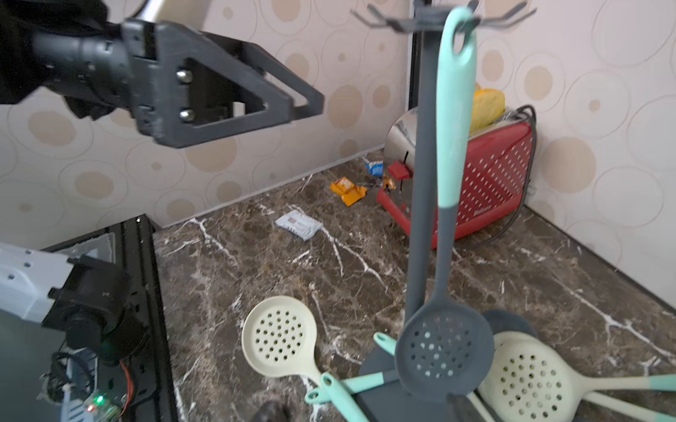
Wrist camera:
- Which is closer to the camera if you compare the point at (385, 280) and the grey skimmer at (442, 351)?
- The grey skimmer at (442, 351) is closest.
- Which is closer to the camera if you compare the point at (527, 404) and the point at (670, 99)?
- The point at (527, 404) is closest.
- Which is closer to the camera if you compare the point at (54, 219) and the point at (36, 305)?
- The point at (36, 305) is closest.
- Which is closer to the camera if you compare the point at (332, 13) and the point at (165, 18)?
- The point at (165, 18) is closest.
